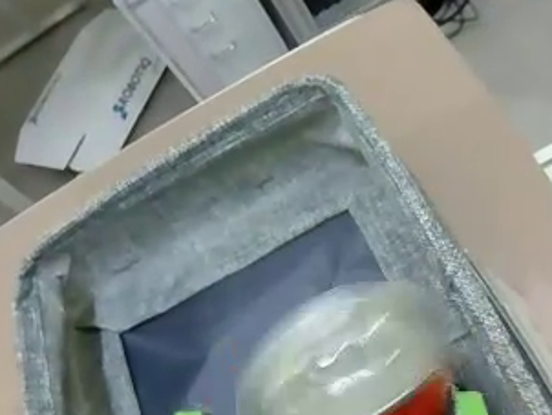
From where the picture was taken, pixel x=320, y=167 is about 37.6 centimeters away.
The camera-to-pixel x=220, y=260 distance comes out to 39.0 centimeters.
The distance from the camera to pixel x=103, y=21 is 224.0 centimeters.
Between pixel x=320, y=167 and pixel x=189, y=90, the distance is 156.8 centimeters.
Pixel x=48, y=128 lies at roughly 206.9 centimeters from the camera.
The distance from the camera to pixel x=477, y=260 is 34.0 centimeters.
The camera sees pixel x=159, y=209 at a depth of 37.5 centimeters.
